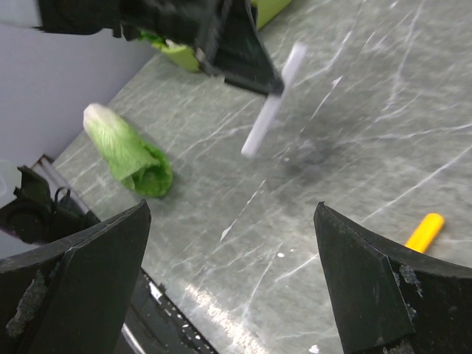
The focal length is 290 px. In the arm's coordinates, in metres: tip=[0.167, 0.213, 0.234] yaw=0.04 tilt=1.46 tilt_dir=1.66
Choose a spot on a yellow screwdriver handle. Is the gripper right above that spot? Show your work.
Yellow screwdriver handle: pixel (431, 224)
Spot straight below the gripper: (317, 292)
Offset right in the image: about 0.130 m
Offset up in the image: about 0.056 m
Image right, in the arm's axes = (cos(yaw), sin(yaw)) = (cos(0.04), sin(0.04)) = (0.999, 0.040)
Image up, in the arm's axes = (-sin(yaw), cos(yaw)) = (-0.040, 0.999)
Move = offset right * image right + offset up * image up = 0.130 * (0.999, 0.040) + 0.056 * (-0.040, 0.999) = (0.128, 0.061) m
Goal = tip + move = (0.167, 0.213) + (0.128, 0.061) = (0.295, 0.274) m
Distance to move = sqrt(0.128^2 + 0.061^2) = 0.142 m
Lined up (within 0.02 m)? 0.142 >= 0.02, so no
